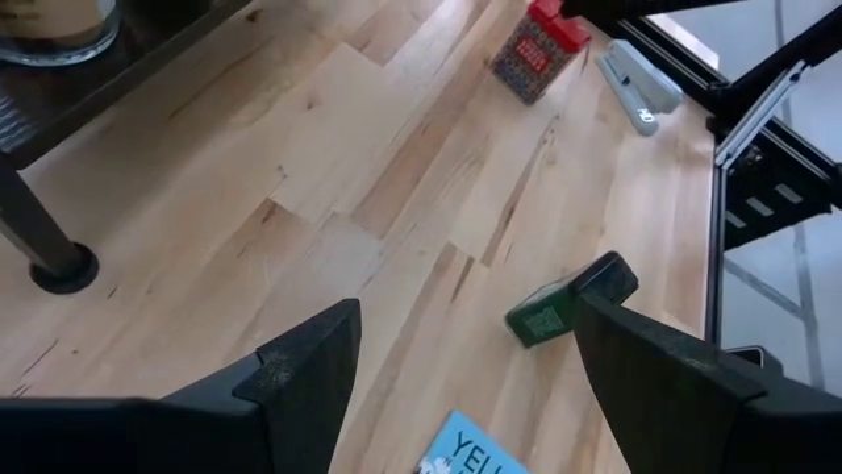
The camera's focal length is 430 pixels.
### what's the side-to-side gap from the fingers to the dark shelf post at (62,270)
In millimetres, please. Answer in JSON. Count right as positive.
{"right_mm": -204}

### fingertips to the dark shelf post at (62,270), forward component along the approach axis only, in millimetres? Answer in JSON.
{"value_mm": 110}

